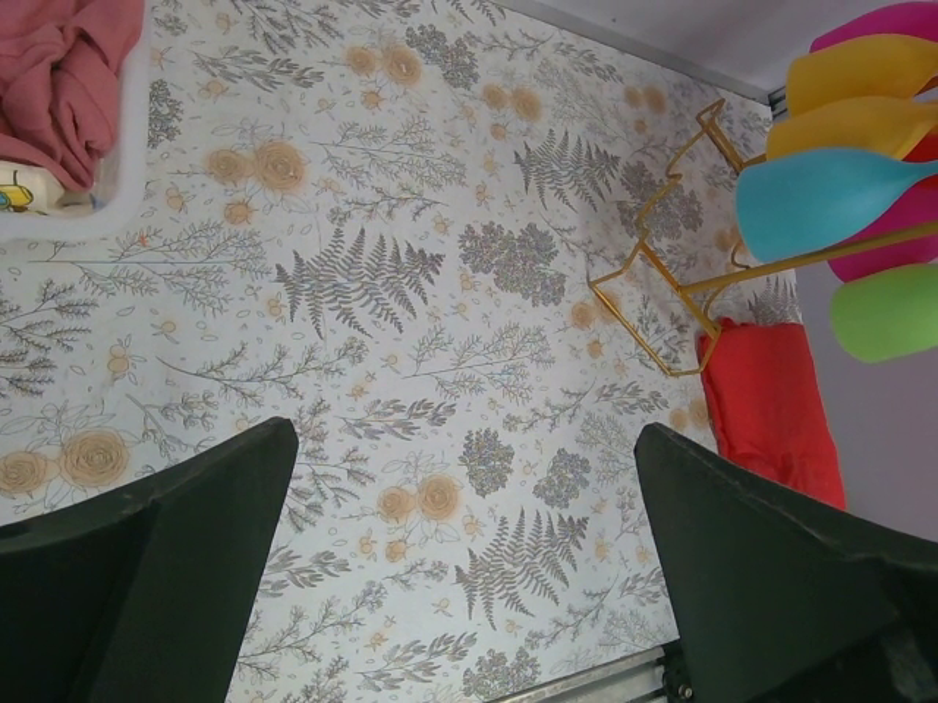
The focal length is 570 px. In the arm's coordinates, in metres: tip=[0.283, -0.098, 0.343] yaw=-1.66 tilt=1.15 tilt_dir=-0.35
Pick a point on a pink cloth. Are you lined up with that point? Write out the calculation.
Pink cloth: pixel (63, 47)
Spot straight below the gripper: (244, 459)
Error right in the image ≈ -0.131 m
Error up in the image ≈ 0.217 m
Image right, in the arm's axes = (cos(yaw), sin(yaw)) = (cos(-1.66), sin(-1.66)) = (-0.089, -0.996)
Image up, in the arm's axes = (-sin(yaw), cos(yaw)) = (0.996, -0.089)
Move = error right × image right + error up × image up = -0.131 × (-0.089, -0.996) + 0.217 × (0.996, -0.089) = (0.228, 0.111) m
Target = tip + move = (0.283, -0.098) + (0.228, 0.111) = (0.511, 0.013) m
Distance to move = √(0.228² + 0.111²) = 0.254 m
Lined up (within 0.02 m)? 0.254 ≥ 0.02, so no
